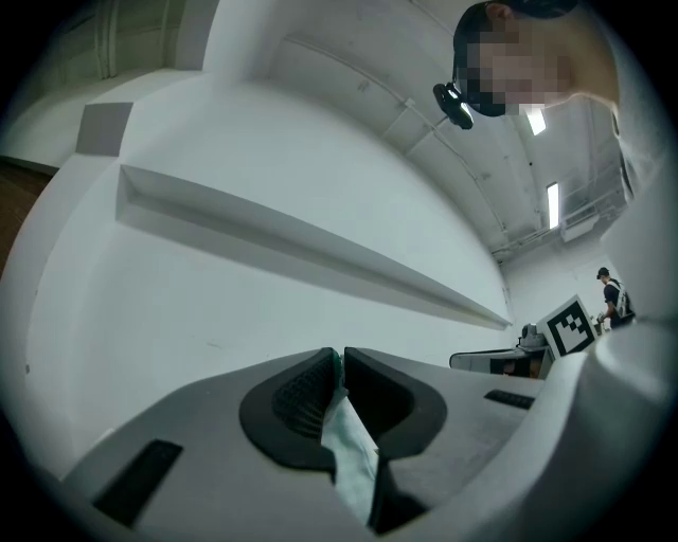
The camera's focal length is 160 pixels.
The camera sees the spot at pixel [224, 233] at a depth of 53.1 centimetres.
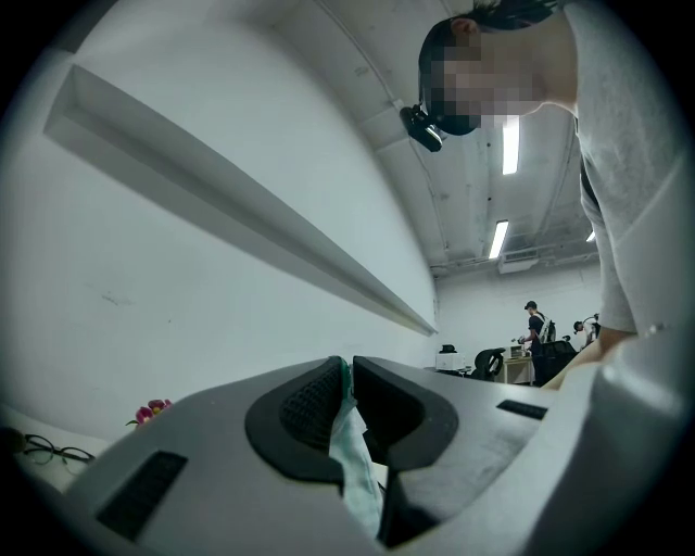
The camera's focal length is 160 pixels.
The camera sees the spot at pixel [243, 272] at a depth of 52.1 centimetres.
